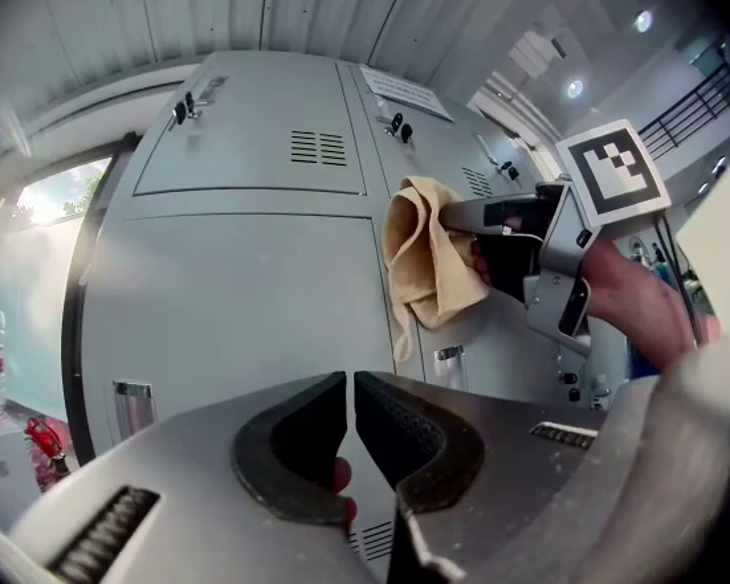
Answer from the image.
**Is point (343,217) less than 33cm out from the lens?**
Yes.

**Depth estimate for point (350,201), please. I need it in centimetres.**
Roughly 20.0cm.

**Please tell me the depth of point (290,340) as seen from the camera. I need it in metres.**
Roughly 0.151m.

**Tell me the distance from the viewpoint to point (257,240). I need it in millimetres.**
Roughly 157mm.

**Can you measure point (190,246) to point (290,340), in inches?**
Roughly 4.8in.

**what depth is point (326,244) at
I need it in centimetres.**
Roughly 18.0cm.

